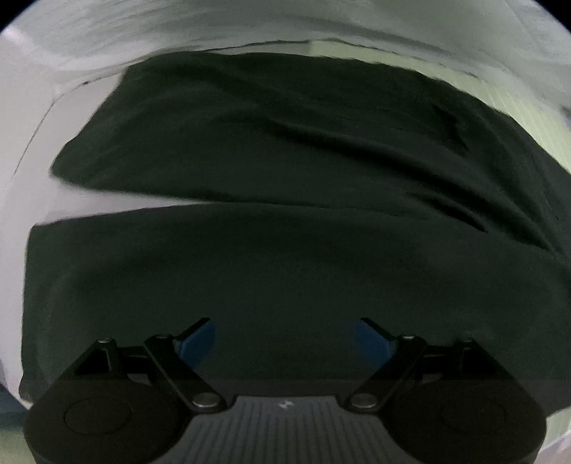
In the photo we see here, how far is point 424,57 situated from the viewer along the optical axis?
0.297 meters

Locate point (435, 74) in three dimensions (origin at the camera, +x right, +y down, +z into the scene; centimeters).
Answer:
(23.3, -28.1, 29.5)

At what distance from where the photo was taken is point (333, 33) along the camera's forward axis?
0.301 metres

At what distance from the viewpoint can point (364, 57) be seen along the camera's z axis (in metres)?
0.304

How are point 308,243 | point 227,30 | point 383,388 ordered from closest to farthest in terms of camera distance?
point 383,388, point 308,243, point 227,30

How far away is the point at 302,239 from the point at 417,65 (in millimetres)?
360

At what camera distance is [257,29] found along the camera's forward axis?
299 millimetres

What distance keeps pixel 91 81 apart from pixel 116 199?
0.395 metres

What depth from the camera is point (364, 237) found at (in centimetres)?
19.7

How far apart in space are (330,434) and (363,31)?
1.523ft

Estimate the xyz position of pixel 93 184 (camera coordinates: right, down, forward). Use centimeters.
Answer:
(-24.0, -8.7, 25.8)

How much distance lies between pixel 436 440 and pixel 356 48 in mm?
459

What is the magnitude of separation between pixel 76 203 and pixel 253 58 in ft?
1.012

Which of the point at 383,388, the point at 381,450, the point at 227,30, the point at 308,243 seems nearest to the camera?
the point at 381,450

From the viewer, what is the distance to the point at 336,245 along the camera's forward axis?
19.6 cm

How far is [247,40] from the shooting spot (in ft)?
1.036

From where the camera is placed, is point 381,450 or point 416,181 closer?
point 381,450

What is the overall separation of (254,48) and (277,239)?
33.2 cm

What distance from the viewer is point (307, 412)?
55mm

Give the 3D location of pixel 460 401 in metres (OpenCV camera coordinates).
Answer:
(0.045, 0.038, 0.050)

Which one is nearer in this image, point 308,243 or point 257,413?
point 257,413

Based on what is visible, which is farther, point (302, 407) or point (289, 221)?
point (289, 221)

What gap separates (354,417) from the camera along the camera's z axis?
5.2 cm
